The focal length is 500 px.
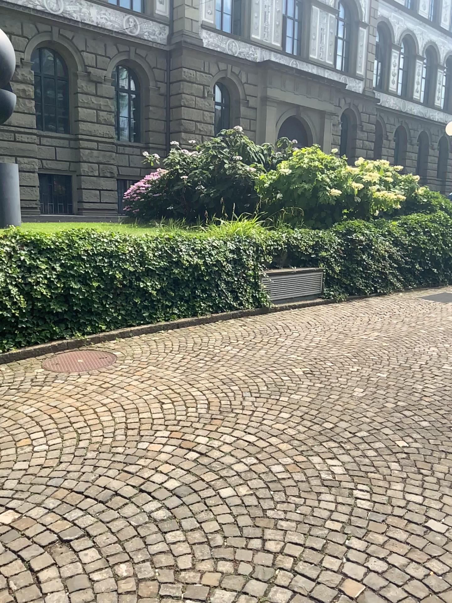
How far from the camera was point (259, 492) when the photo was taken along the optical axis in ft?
9.64

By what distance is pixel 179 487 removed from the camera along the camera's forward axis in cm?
297

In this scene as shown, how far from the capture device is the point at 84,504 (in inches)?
110

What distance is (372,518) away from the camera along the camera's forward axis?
271 centimetres

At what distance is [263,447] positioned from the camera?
3523 mm

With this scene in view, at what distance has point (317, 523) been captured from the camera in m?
2.65

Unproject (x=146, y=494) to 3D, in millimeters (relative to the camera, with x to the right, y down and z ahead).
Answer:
(-454, 1145, 2885)

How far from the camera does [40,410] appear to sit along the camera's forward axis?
4.11 metres

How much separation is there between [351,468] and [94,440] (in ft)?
5.76

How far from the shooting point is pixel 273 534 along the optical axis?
2551 mm

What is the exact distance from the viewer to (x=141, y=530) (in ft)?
8.46

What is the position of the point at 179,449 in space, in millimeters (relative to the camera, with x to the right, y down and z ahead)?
(-315, 1058, 3434)

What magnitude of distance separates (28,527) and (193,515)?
854mm

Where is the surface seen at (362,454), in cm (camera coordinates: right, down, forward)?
(94, 109, 345)
